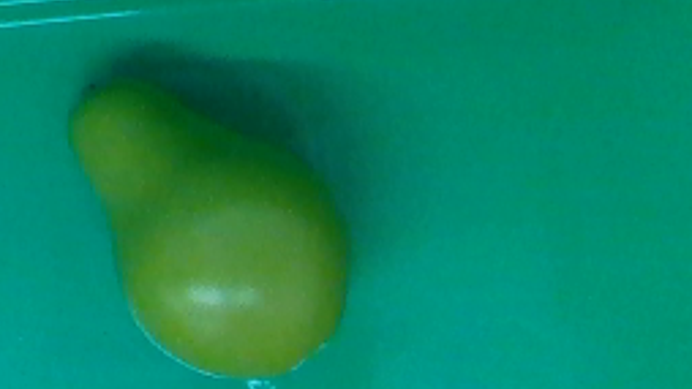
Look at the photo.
- the smooth yellow pear-shaped fruit real width: 0.060 metres
